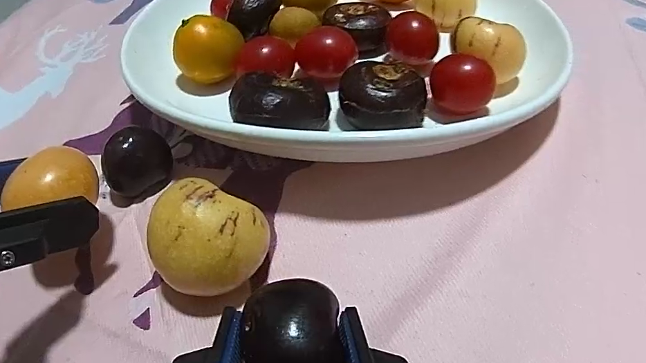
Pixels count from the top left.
Question: Turned upside down by a half turn, would the image show the yellow fruit seen at 206,238 in its right half?
[a] yes
[b] no
Answer: [a] yes

Question: To push the white plate seen at 149,67 off the farther of the photo's left and right edges, which side of it do I poke, right or left?
[a] right
[b] left
Answer: [b] left

